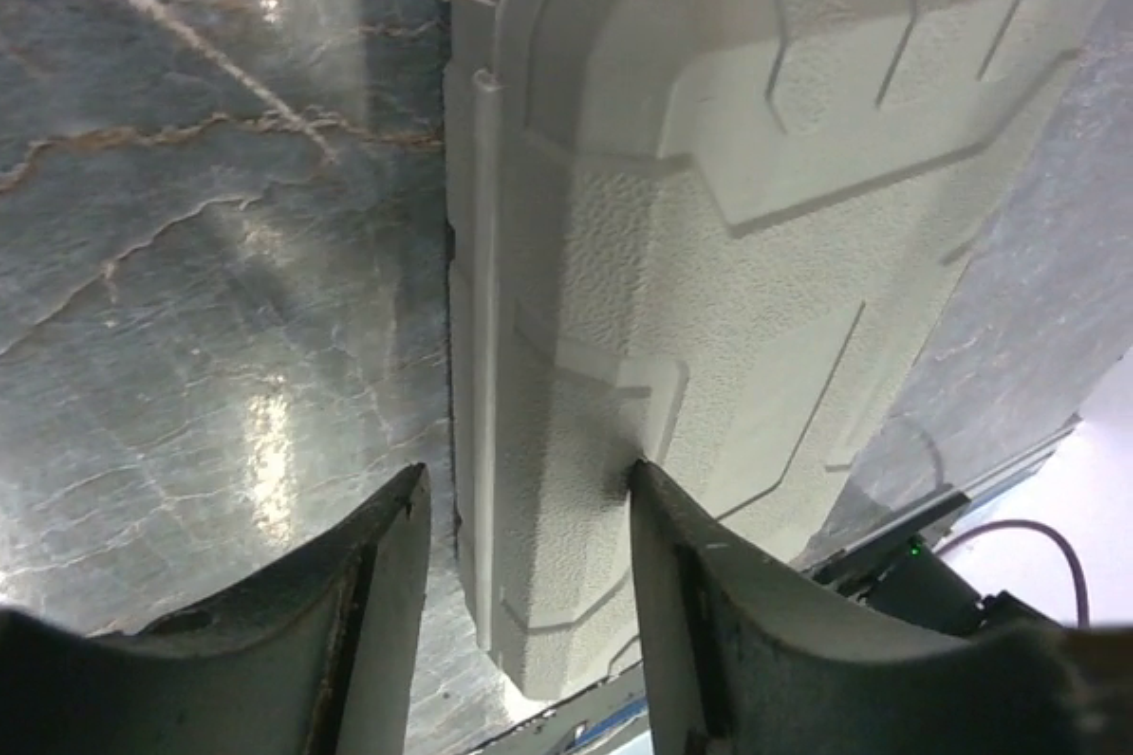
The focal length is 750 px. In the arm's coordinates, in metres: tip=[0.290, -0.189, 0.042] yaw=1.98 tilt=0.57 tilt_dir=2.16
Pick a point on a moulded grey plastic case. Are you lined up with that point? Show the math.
Moulded grey plastic case: pixel (735, 148)
Spot straight below the gripper: (527, 485)
Error right in the image ≈ 0.024 m
Error up in the image ≈ 0.071 m
Image right, in the arm's axes = (cos(yaw), sin(yaw)) = (cos(1.98), sin(1.98)) = (-0.398, 0.917)
Image up, in the arm's axes = (-sin(yaw), cos(yaw)) = (-0.917, -0.398)
Move = error right × image right + error up × image up = 0.024 × (-0.398, 0.917) + 0.071 × (-0.917, -0.398) = (-0.075, -0.006) m
New position = tip + move = (0.290, -0.189) + (-0.075, -0.006) = (0.215, -0.195) m
Distance to move = √((-0.075)² + (-0.006)²) = 0.075 m
Lined up (within 0.02 m)? 0.075 ≥ 0.02, so no
